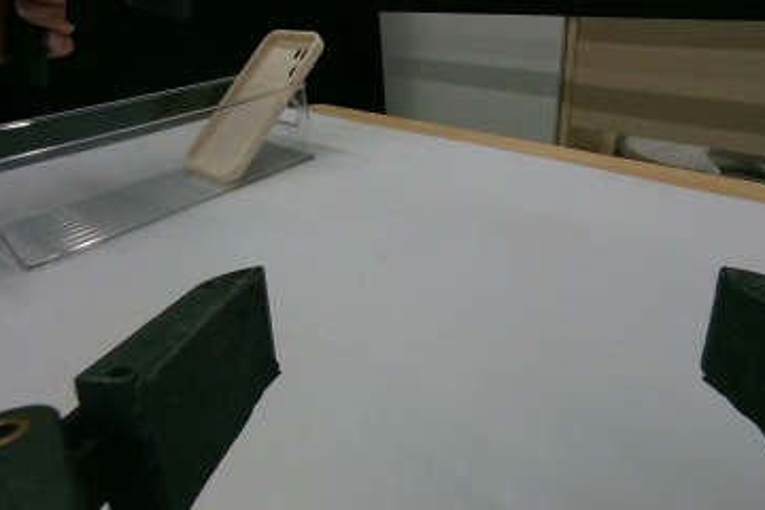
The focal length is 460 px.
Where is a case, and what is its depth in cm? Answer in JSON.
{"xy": [249, 105], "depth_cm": 40.5}
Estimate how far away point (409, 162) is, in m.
0.45
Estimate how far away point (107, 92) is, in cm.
101.9
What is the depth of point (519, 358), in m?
0.23
